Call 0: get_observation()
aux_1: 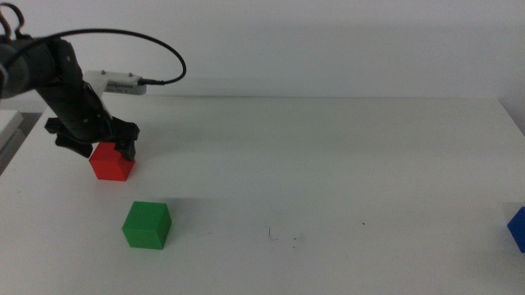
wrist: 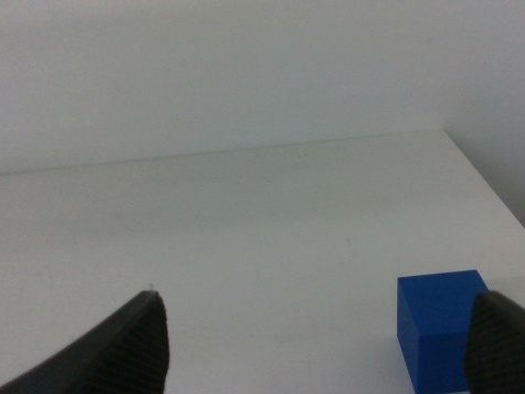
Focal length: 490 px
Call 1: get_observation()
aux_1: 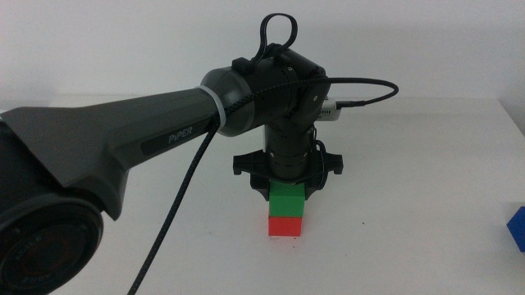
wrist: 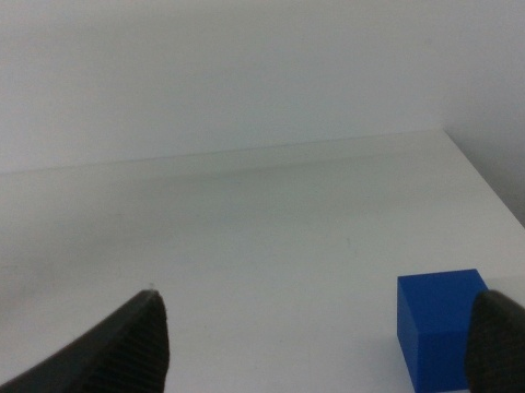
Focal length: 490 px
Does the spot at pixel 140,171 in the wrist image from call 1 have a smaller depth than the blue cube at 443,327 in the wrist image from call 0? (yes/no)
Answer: No
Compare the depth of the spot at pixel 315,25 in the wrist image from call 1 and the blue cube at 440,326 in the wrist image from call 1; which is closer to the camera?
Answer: The blue cube at 440,326 in the wrist image from call 1
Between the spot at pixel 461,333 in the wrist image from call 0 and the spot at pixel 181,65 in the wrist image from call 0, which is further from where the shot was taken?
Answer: The spot at pixel 181,65 in the wrist image from call 0
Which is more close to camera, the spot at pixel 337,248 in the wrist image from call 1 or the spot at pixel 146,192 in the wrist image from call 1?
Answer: The spot at pixel 337,248 in the wrist image from call 1
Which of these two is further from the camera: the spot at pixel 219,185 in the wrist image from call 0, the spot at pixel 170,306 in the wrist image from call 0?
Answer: The spot at pixel 219,185 in the wrist image from call 0
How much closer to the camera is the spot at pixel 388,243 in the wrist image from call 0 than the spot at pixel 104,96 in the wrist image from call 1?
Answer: 18.3 cm
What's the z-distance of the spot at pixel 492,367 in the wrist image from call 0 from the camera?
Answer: 10.2 cm
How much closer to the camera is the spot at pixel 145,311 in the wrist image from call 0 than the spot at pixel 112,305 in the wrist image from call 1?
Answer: 29.6 cm
